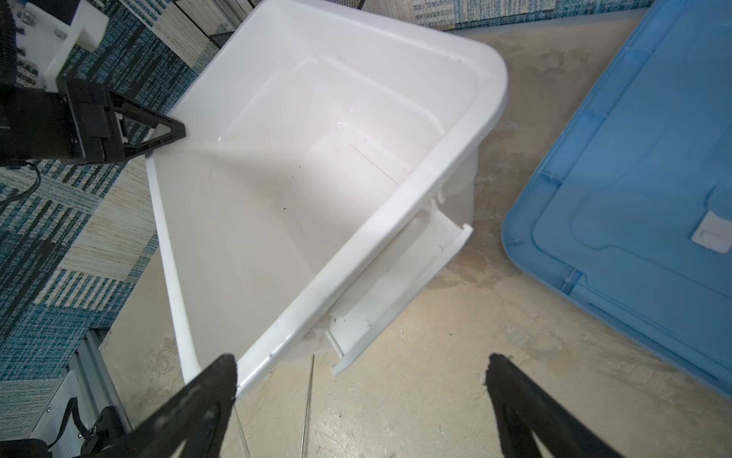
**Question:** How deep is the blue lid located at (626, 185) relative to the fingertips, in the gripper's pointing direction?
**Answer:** 15.1 cm or so.

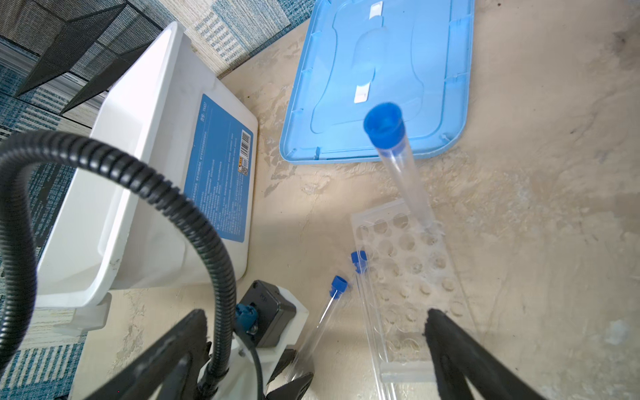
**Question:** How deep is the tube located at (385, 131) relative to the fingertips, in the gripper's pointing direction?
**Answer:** 3.5 cm or so.

